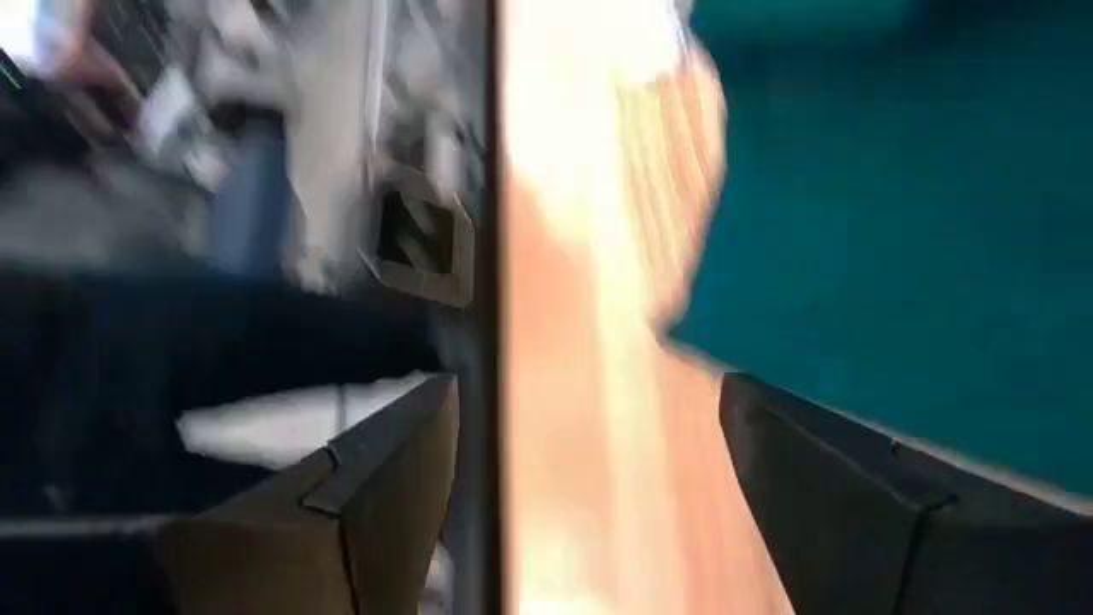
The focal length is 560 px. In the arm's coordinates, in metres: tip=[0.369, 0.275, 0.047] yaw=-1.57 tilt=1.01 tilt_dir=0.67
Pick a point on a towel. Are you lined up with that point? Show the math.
Towel: at (888, 222)
Spot straight below the gripper: (736, 431)
Offset right in the picture ~ 0.045 m
Offset up in the picture ~ 0.045 m
Picture right, in the arm's axes = (cos(yaw), sin(yaw)) = (cos(-1.57), sin(-1.57)) = (0.001, -1.000)
Picture up, in the arm's axes = (-sin(yaw), cos(yaw)) = (1.000, 0.001)
Move = offset right * picture right + offset up * picture up = 0.045 * (0.001, -1.000) + 0.045 * (1.000, 0.001) = (0.045, -0.045) m
New position = tip + move = (0.369, 0.275) + (0.045, -0.045) = (0.414, 0.230) m
Distance to move = sqrt(0.045**2 + (-0.045)**2) = 0.064 m
Lined up (within 0.02 m)? 0.064 >= 0.02, so no
